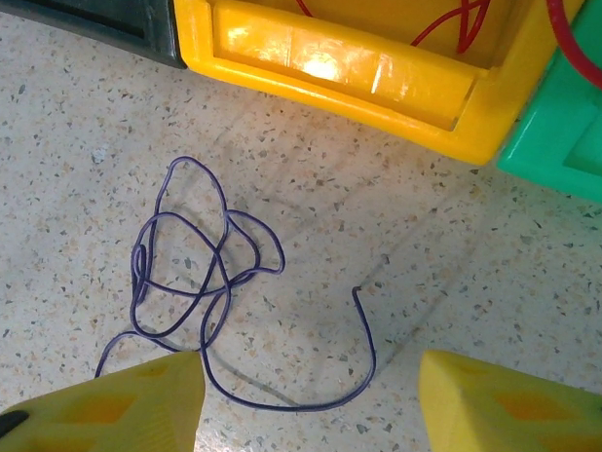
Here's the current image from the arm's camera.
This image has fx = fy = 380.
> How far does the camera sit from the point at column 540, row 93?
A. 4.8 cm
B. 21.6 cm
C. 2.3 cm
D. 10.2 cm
D
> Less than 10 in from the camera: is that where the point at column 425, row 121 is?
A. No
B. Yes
B
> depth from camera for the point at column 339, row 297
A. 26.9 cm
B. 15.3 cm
B
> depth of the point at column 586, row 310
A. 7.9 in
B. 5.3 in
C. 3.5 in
B
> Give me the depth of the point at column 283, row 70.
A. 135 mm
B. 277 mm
A
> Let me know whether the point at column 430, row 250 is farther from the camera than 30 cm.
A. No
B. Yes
A
